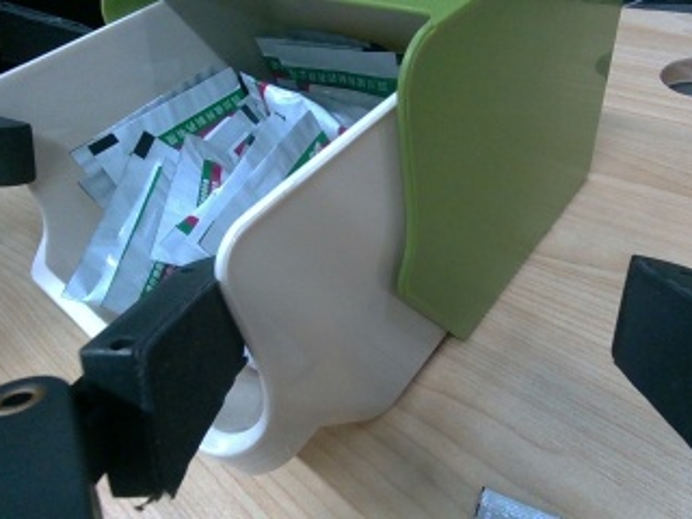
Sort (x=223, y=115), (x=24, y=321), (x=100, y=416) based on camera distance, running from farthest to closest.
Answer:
1. (x=24, y=321)
2. (x=223, y=115)
3. (x=100, y=416)

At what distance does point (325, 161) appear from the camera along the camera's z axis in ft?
0.28

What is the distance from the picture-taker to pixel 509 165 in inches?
6.02

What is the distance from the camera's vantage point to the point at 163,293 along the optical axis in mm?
80

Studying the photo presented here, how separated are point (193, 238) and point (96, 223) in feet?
0.17

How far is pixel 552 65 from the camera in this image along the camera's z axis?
5.84 inches

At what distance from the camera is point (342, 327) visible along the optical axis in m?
0.12

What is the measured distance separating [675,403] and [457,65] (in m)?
0.08

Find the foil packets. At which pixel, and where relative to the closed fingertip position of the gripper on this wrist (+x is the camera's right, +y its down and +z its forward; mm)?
(193, 163), offset (-73, -42, 66)

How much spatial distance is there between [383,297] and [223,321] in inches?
2.44

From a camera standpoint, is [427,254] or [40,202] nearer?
[427,254]

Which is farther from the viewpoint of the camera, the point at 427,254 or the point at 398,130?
the point at 427,254

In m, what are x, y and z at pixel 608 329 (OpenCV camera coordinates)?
(0.104, 0.028, 0.179)

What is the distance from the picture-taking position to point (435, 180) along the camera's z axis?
0.395 ft

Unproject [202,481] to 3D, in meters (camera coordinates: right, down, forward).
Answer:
(-0.053, 0.082, 0.177)

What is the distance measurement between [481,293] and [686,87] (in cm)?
24.8

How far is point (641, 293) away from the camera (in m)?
0.09

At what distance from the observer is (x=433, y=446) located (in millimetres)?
166
